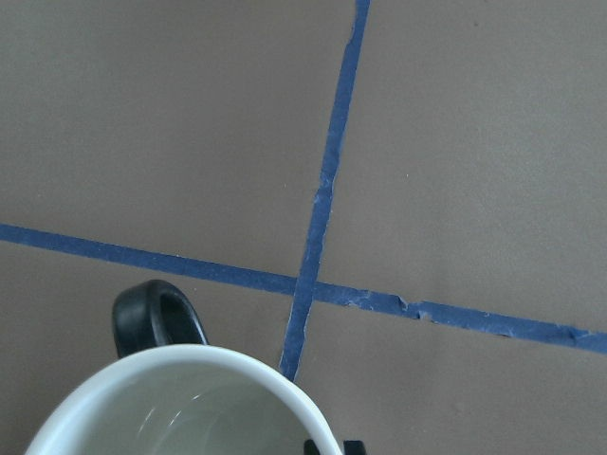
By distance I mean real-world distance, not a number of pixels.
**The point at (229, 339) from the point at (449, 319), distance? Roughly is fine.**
11 centimeters

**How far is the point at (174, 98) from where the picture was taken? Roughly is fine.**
28 centimeters

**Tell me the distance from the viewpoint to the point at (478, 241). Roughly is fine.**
23 centimeters

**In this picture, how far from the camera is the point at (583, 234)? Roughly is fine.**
22 centimeters

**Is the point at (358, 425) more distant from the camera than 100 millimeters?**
yes

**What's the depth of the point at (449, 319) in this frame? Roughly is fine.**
21 centimeters

